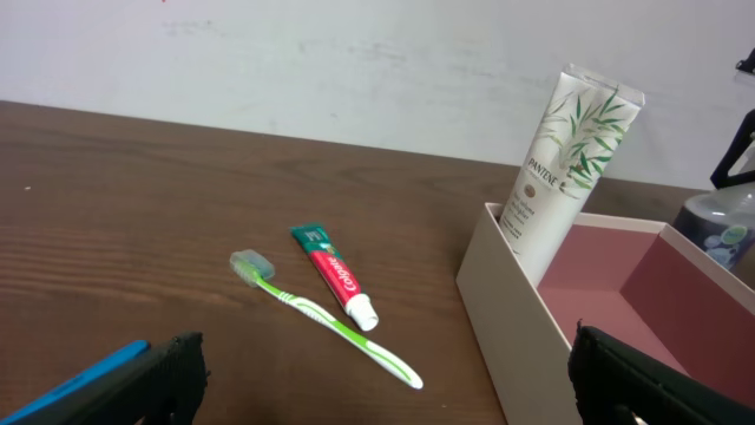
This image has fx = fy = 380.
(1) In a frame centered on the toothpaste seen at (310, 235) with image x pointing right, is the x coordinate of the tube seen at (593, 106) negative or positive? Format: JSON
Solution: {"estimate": "positive"}
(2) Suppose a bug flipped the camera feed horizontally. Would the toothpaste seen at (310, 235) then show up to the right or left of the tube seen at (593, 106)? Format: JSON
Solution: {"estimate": "right"}
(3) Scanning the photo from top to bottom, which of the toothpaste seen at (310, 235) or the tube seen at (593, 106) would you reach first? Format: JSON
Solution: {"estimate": "the tube"}
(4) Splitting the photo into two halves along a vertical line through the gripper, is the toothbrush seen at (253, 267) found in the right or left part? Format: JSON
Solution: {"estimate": "left"}
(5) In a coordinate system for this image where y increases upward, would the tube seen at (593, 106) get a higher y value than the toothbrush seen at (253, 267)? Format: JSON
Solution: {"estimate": "yes"}
